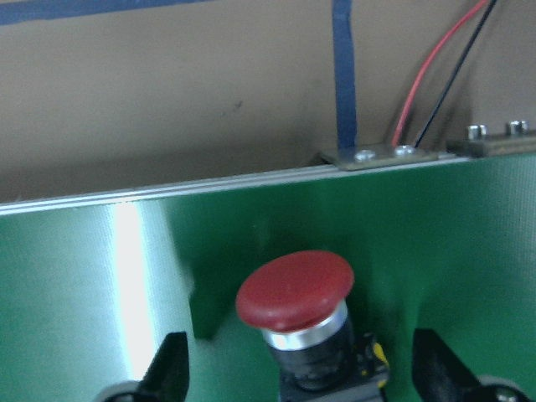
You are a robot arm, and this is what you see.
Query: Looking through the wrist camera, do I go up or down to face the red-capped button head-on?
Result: Up
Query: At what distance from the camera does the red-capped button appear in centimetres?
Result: 12 centimetres
